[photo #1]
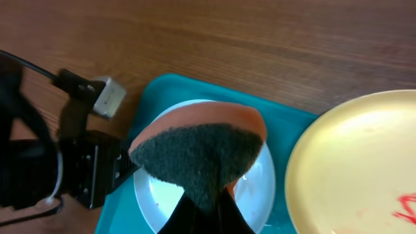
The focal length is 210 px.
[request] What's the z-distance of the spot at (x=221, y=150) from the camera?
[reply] 7.3 centimeters
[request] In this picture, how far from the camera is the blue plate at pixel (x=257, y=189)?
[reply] 24.4 centimeters
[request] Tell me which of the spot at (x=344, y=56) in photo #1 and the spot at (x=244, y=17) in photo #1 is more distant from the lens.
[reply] the spot at (x=244, y=17) in photo #1
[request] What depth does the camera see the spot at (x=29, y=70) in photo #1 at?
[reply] 44.1 centimeters
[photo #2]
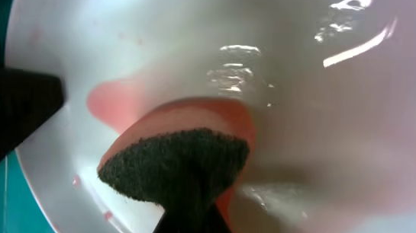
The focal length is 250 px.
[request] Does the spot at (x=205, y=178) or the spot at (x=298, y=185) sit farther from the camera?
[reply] the spot at (x=298, y=185)
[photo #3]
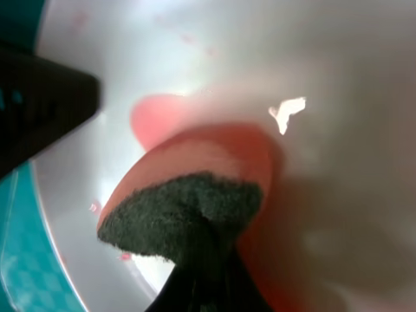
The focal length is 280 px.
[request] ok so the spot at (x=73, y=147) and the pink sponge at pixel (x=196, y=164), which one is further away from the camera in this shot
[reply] the spot at (x=73, y=147)
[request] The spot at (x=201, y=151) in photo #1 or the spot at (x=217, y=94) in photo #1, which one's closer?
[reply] the spot at (x=201, y=151) in photo #1
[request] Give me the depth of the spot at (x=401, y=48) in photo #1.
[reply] 21.3 centimeters
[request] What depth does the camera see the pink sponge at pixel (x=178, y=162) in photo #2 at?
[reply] 7.5 centimeters
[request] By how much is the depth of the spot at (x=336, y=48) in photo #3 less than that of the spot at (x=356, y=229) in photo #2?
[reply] 2.8 centimeters
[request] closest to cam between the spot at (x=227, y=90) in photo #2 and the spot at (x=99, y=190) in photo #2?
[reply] the spot at (x=227, y=90) in photo #2
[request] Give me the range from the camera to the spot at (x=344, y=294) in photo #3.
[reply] 9.0 centimeters
